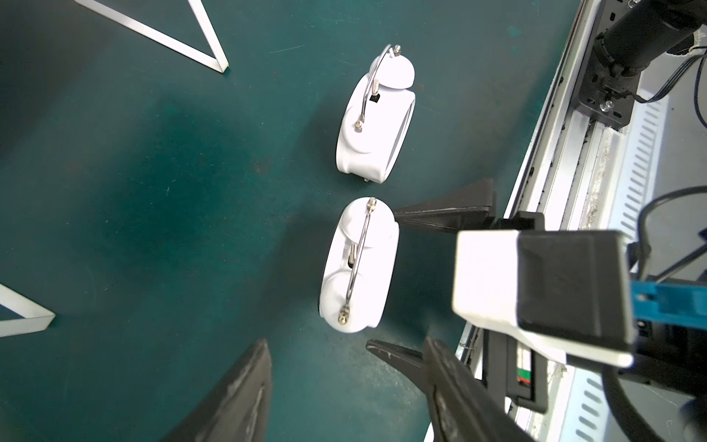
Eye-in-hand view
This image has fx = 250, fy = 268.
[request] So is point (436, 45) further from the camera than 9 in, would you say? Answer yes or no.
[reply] yes
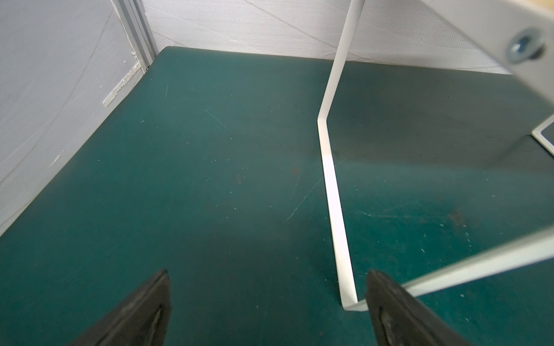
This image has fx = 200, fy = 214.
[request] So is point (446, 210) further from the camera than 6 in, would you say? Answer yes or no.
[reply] yes
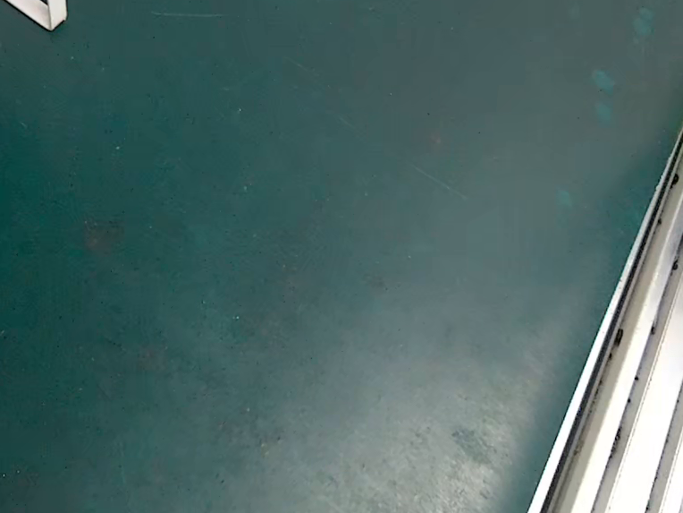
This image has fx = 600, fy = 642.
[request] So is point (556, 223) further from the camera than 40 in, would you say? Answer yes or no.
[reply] no
